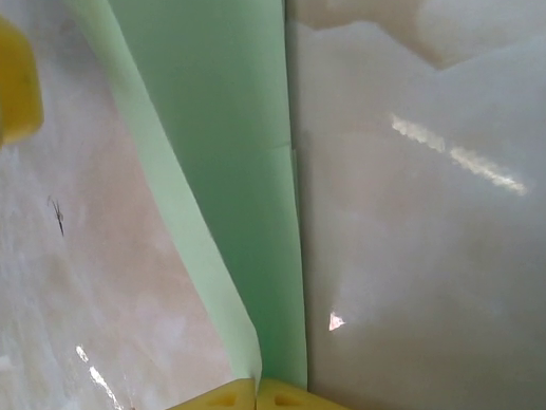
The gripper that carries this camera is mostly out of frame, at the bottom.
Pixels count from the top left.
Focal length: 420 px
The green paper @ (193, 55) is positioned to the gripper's left.
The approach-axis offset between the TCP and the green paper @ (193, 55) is 4 centimetres.
